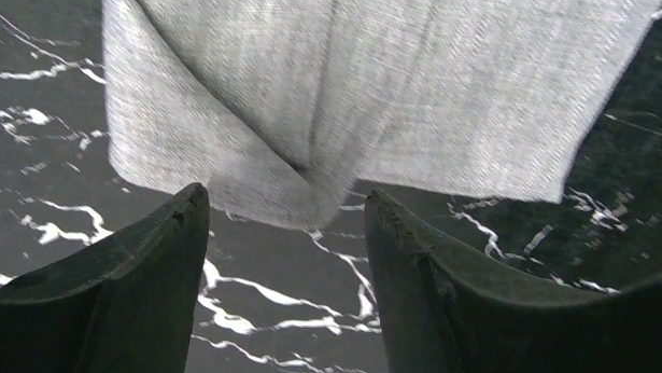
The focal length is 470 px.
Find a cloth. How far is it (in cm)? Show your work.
Location: (378, 28)
Endpoints: (104, 52), (634, 52)
Size in the image = 634 − 104 = 530 px
Physical size ≈ 16.0 cm
Distance from the camera = focal length × physical size ÷ size in the image = 470 × 16.0 ÷ 530 = 14.2 cm
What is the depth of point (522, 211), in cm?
19.2
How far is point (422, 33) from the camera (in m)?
0.145
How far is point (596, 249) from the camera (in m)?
0.202
